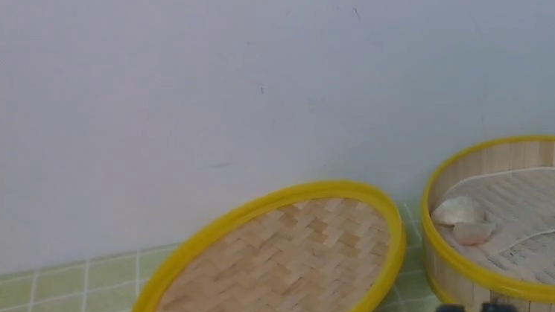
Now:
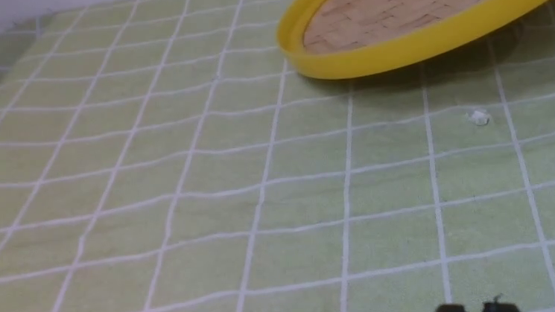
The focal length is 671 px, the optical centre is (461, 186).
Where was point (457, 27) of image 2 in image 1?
out of view
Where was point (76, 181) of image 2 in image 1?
out of view
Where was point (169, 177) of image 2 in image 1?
out of view
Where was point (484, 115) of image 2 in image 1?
out of view
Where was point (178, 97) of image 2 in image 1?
out of view
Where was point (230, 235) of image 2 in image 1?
out of view
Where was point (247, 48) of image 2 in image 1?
out of view
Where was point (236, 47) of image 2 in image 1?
out of view
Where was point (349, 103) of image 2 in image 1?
out of view
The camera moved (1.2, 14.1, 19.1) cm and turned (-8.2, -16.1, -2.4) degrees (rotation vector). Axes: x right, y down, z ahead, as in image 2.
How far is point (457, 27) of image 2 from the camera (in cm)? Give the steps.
Same point in image 1: out of view, so can't triangulate
Depth: about 35.6 cm
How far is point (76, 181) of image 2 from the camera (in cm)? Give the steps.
Same point in image 1: out of view, so can't triangulate
Depth: about 40.4 cm
